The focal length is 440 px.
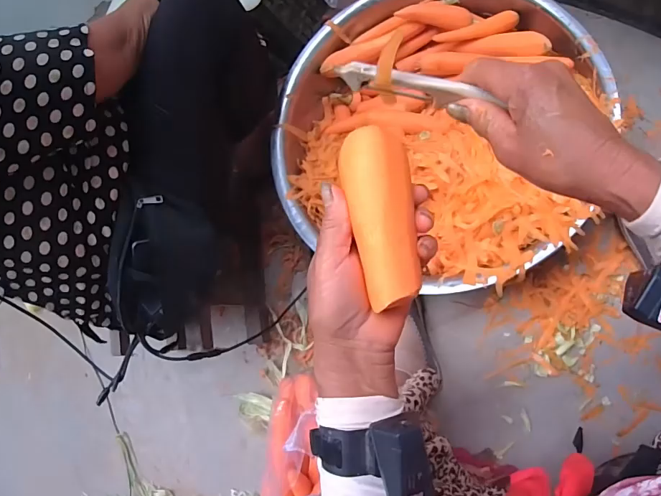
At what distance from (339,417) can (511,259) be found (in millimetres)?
368

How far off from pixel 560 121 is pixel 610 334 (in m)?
0.554

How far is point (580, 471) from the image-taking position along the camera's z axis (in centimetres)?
39.8

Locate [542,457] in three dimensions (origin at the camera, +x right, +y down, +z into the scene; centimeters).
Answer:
(34.6, 35.3, 61.8)

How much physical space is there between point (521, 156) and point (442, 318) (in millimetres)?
535

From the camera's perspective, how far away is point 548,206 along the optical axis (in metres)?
0.542

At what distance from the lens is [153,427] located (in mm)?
1020

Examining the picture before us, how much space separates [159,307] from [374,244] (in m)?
0.396

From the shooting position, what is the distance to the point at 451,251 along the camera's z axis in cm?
59.3

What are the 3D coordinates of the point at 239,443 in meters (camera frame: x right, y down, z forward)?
(-0.221, 0.425, 0.907)

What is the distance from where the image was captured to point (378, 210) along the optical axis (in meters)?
0.280

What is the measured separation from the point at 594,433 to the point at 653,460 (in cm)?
24.4

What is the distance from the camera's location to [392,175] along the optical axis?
0.923ft

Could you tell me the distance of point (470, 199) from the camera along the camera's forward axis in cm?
57.6

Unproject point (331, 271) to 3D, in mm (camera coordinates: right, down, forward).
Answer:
(1, 15, 288)

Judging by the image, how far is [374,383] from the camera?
296mm

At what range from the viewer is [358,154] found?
28.7 centimetres
